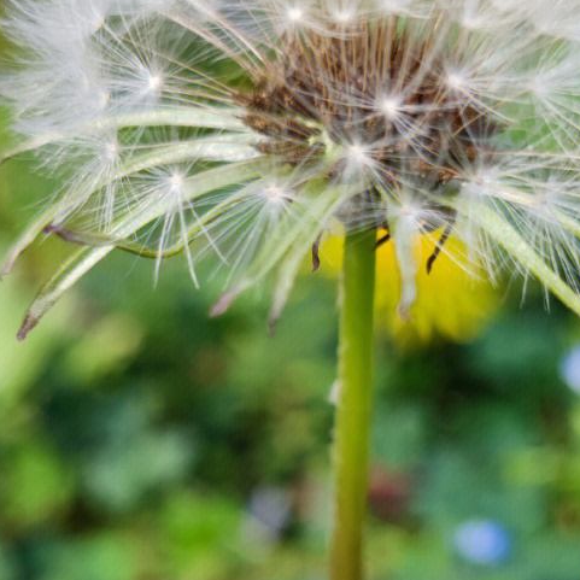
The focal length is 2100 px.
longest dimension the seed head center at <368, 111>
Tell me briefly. At full length, the seed head center at <368, 111> measures close to 1.6 cm.
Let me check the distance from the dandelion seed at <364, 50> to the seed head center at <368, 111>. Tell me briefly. From the dandelion seed at <364, 50> to the seed head center at <368, 111> it is 0.5 cm.
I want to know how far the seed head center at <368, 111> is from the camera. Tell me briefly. Along the camera's viewing axis, the seed head center at <368, 111> is 13.0 cm out.
